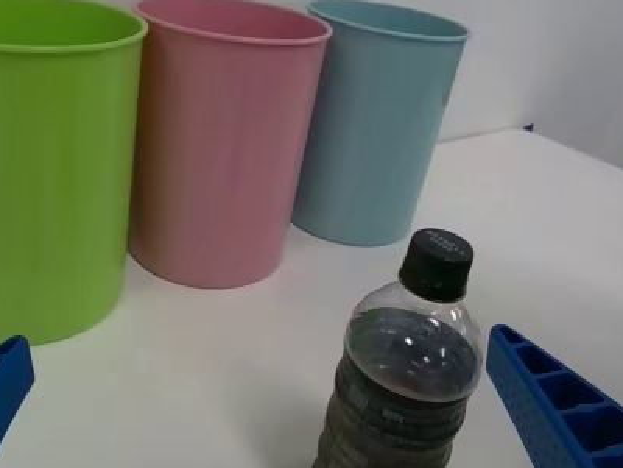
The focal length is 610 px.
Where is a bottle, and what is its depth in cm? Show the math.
Location: (407, 372)
Edge pixels: (336, 370), (465, 413)
Apparent size = sqrt((465 - 336)^2 + (413 - 370)^2) = 136 px
Actual size: about 6.5 cm
Distance from the camera = focal length * actual size / apparent size = 610 * 6.5 / 136 = 29.2 cm
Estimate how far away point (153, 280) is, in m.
0.535
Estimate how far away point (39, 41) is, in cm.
48.6
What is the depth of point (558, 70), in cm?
105.4
